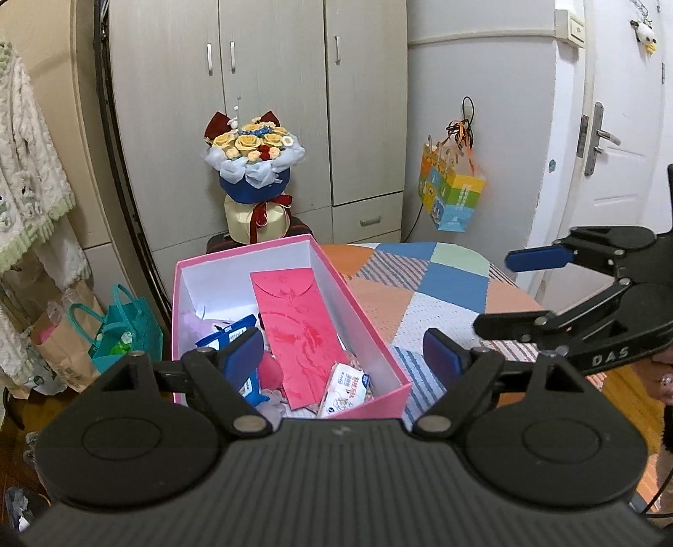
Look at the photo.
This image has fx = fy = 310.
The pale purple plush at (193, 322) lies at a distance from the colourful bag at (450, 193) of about 78.6 centimetres.
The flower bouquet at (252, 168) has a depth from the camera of 73.3 centimetres.
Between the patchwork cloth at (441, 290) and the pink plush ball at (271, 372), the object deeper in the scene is the patchwork cloth.
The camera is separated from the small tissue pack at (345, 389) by 32.8 centimetres.
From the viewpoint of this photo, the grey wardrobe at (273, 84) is 89.6 centimetres away.
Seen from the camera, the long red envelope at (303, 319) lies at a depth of 38.2 centimetres.
